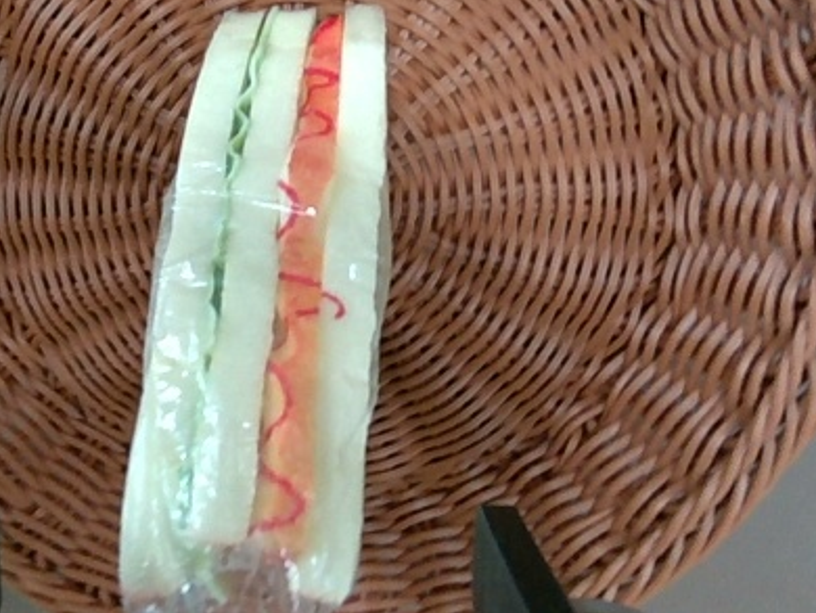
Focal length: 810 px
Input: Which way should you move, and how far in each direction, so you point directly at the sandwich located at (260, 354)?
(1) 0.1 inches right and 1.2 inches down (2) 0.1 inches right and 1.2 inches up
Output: (2)
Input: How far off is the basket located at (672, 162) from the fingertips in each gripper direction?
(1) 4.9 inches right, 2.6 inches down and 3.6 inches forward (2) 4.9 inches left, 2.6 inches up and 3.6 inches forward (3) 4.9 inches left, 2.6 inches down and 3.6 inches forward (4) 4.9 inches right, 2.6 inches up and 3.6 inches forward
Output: (4)
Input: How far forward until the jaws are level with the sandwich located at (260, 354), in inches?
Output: 0.6 inches
